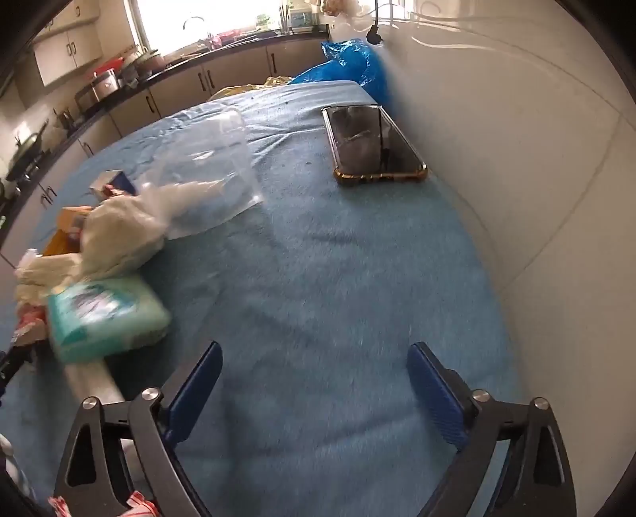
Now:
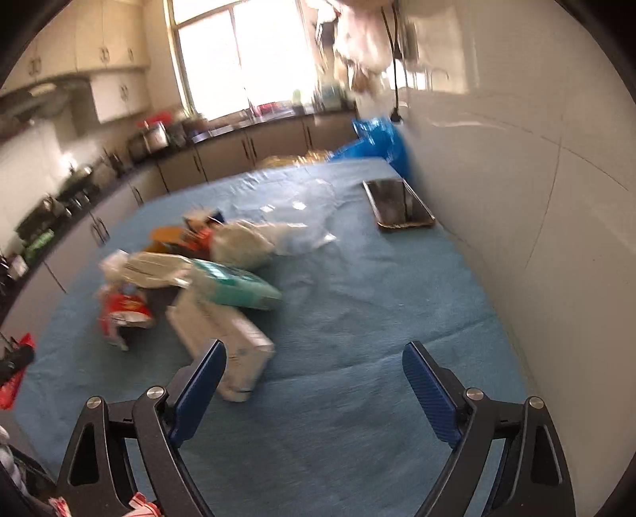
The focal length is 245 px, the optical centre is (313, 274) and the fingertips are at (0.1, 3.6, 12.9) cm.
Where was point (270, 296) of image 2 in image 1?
[147, 330]
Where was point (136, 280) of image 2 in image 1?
[31, 298]
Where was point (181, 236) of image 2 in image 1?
[78, 223]
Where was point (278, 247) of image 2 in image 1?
[175, 225]
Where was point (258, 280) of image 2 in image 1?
[136, 297]
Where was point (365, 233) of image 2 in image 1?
[315, 189]
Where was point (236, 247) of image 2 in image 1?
[101, 250]
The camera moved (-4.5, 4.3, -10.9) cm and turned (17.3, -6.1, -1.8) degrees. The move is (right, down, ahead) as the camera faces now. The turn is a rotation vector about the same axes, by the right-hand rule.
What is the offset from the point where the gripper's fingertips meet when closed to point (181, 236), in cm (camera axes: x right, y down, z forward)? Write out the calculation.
In image 1: (78, 223)
Lens distortion: too large to triangulate
Depth by eye ≈ 28.9 cm
Right of the camera ≈ -17.5 cm
Down from the camera ≈ -5.1 cm
Offset = (right, down, depth) - fingertips = (-17.5, -5.1, 28.9) - (0.1, 3.6, 12.9) = (-17.6, -8.7, 16.0) cm
Would the fingertips close on that exact spot? no
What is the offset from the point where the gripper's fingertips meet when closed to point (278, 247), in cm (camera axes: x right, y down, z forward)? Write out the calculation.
In image 1: (175, 225)
Lens distortion: too large to triangulate
Depth by eye ≈ 30.9 cm
Right of the camera = (x - centre x) × depth / focal length = (278 - 313) × 30.9 / 245 = -4.4 cm
Down from the camera = (y - centre y) × depth / focal length = (247 - 274) × 30.9 / 245 = -3.4 cm
Offset = (right, down, depth) - fingertips = (-4.4, -3.4, 30.9) - (0.1, 3.6, 12.9) = (-4.5, -7.0, 18.0) cm
Would the fingertips close on that exact spot? no
